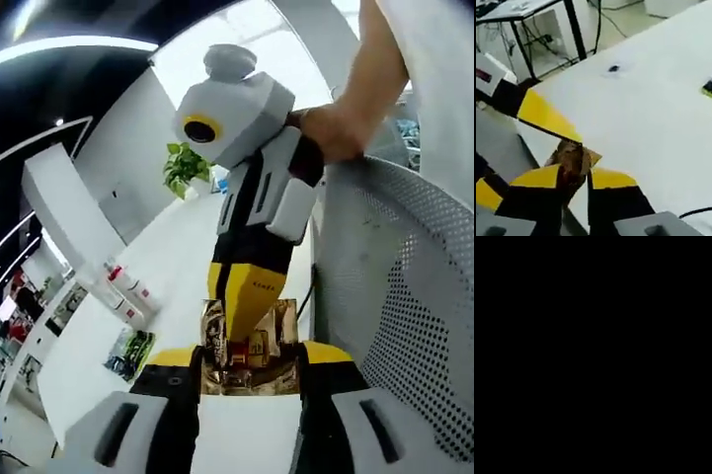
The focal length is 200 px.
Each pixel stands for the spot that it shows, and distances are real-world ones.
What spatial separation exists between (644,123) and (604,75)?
0.165 metres

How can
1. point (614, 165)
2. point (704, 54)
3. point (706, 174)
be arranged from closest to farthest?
point (706, 174) < point (614, 165) < point (704, 54)

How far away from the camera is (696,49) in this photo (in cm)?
44.0

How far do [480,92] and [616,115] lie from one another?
0.787 ft

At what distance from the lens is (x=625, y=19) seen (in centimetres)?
292.9

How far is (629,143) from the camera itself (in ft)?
0.944

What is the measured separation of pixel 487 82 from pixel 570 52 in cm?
205.2

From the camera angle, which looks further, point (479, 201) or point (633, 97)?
point (633, 97)

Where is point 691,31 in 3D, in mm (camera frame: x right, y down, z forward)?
(302, -242, 515)

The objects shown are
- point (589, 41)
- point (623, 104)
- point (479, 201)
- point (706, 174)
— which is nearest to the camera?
point (479, 201)

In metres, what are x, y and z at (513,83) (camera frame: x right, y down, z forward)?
(-0.056, -0.023, 0.132)

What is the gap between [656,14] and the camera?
2.732 metres

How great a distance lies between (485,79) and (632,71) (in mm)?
341

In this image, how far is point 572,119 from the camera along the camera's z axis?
0.348 m

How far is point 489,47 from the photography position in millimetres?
1596

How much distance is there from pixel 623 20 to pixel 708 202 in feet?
10.394

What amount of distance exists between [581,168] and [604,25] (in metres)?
3.115

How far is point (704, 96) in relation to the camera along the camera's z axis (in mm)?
319

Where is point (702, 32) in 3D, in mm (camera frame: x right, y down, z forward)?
(332, -235, 501)

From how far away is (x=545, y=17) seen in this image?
1.865m

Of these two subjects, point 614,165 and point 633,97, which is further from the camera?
point 633,97

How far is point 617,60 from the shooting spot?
1.546 ft
